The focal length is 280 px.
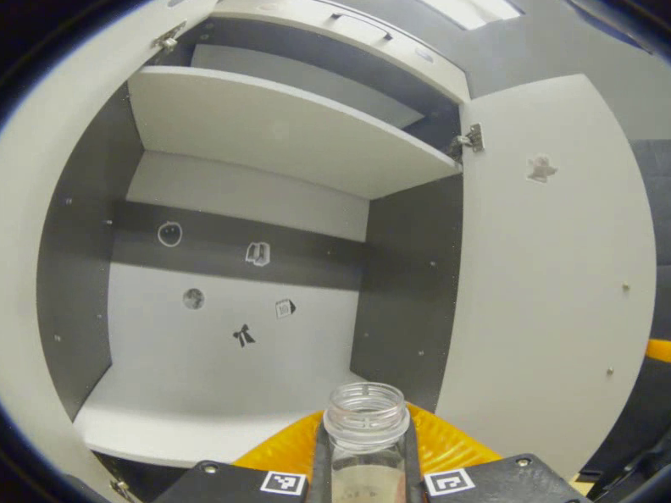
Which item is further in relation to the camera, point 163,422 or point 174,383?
point 174,383

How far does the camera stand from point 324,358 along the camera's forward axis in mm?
541

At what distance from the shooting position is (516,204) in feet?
0.955

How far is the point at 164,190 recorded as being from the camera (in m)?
0.420

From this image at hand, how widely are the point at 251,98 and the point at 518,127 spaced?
1.213ft

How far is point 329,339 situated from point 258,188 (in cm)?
38.1

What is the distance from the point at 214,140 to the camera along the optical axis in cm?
39.1

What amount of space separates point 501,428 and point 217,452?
34.4 cm

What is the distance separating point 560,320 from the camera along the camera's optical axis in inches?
8.25

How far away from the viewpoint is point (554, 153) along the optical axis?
0.240 meters

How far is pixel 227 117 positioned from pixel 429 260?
0.406m

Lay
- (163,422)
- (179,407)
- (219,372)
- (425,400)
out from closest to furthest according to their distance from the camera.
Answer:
1. (163,422)
2. (179,407)
3. (425,400)
4. (219,372)

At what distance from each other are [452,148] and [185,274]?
0.536 meters

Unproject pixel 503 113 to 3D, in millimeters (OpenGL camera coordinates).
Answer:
(255, 257, -314)

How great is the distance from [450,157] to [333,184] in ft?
0.799

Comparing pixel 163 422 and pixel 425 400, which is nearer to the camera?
pixel 163 422

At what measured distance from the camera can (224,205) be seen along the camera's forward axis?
0.472m

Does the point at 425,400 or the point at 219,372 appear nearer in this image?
the point at 425,400

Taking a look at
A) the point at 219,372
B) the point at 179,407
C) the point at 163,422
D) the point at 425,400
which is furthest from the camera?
the point at 219,372

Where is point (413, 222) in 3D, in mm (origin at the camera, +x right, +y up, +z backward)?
(144, 63, -485)

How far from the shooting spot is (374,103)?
487mm

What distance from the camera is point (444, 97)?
0.407 metres

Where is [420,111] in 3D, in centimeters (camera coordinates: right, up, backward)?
(16.9, 33.8, -47.8)
